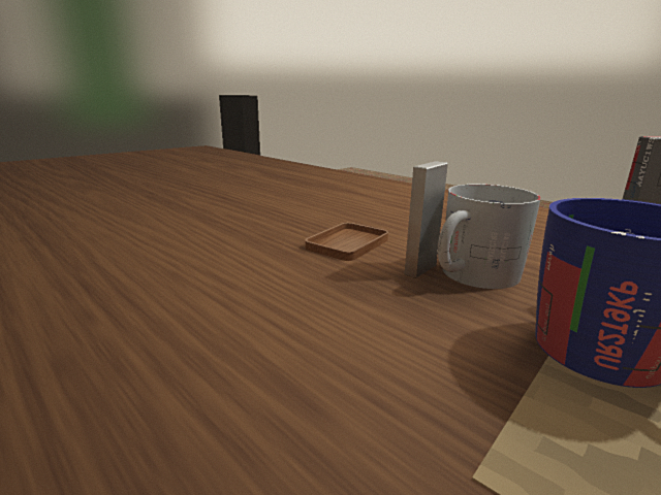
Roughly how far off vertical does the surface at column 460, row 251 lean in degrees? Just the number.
3
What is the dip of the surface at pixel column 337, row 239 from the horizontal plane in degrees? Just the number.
1
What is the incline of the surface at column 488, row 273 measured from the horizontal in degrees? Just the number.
87
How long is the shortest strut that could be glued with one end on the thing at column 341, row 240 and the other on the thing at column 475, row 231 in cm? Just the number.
8
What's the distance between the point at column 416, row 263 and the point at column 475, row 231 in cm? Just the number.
6
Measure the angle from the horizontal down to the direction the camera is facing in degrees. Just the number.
21
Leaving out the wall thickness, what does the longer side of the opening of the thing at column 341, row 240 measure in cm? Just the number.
9
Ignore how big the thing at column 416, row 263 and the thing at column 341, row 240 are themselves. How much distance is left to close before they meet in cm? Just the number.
6
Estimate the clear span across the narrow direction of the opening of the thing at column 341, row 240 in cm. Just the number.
6
